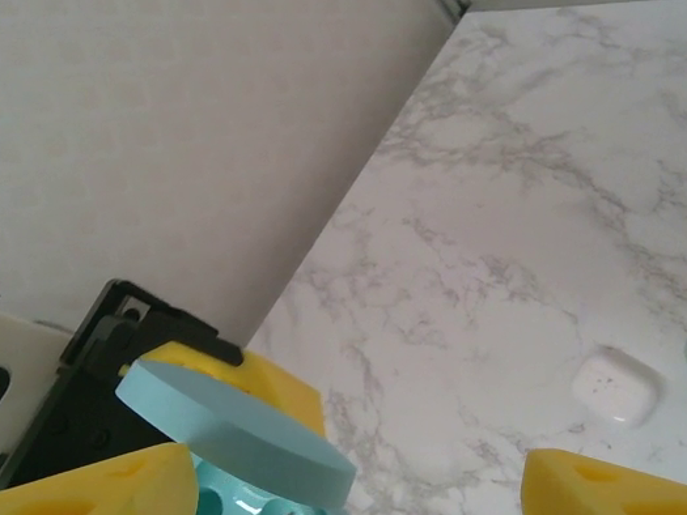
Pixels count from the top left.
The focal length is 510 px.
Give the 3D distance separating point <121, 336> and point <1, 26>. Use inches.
21 inches
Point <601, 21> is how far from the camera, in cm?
58 centimeters
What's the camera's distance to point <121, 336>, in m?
0.16 meters
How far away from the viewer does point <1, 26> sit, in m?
0.54 meters
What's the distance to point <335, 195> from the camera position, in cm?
84 centimeters
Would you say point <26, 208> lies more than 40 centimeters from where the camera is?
yes
